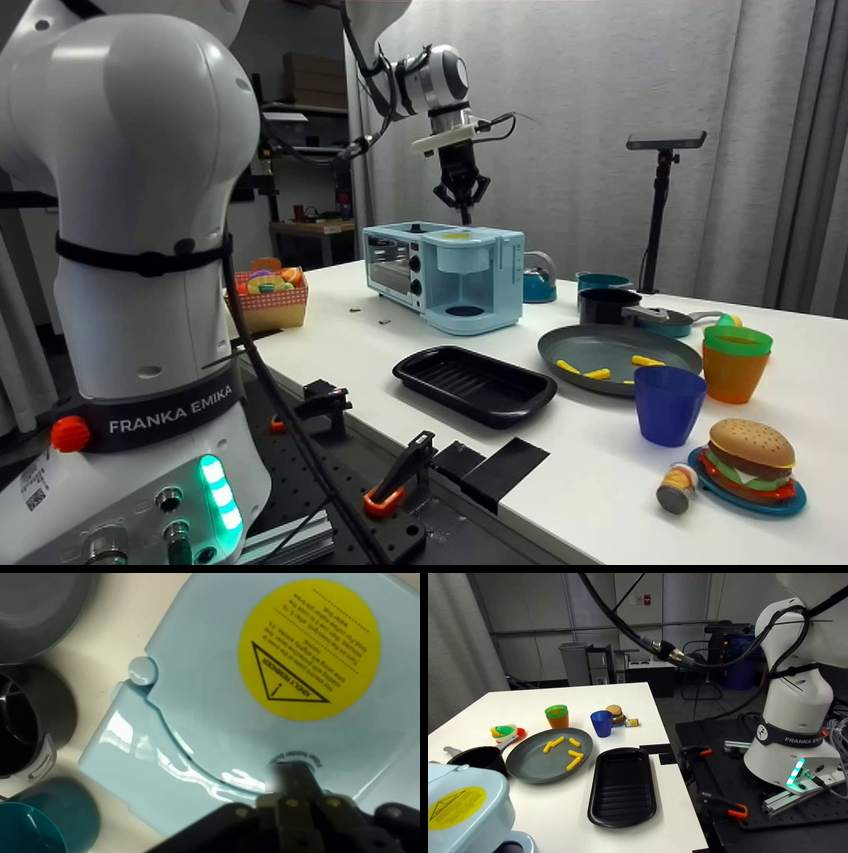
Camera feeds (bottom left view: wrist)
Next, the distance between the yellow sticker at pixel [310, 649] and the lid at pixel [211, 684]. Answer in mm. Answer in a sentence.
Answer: Measured point to point, the yellow sticker at pixel [310, 649] and the lid at pixel [211, 684] are 50 mm apart.
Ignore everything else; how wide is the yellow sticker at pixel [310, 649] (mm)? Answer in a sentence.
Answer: Measured across, the yellow sticker at pixel [310, 649] comes to 65 mm.
